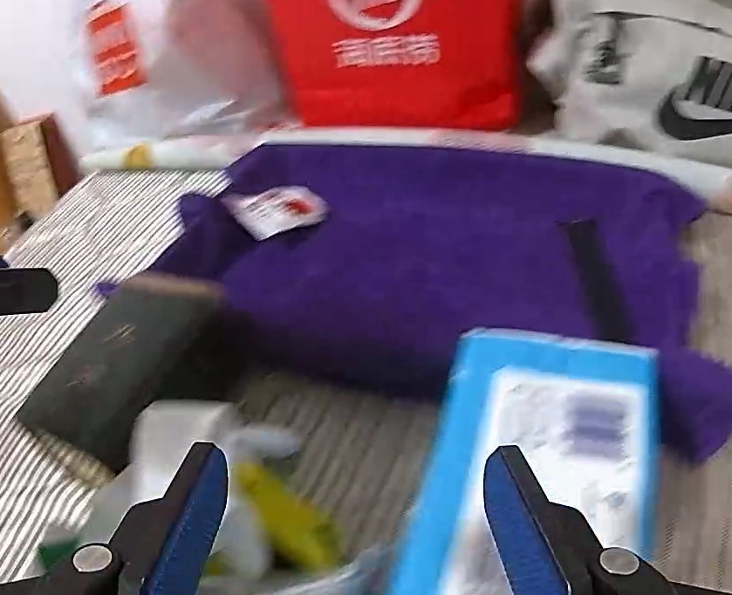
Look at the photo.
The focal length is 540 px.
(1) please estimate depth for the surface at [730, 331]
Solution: 28.8 centimetres.
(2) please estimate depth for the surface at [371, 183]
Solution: 43.7 centimetres.
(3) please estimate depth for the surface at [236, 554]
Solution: 17.3 centimetres.
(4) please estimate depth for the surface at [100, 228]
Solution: 50.1 centimetres.
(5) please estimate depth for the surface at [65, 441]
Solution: 22.3 centimetres.
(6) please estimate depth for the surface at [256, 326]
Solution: 30.3 centimetres.
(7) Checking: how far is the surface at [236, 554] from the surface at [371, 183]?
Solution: 32.7 centimetres.
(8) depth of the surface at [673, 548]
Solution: 20.2 centimetres.
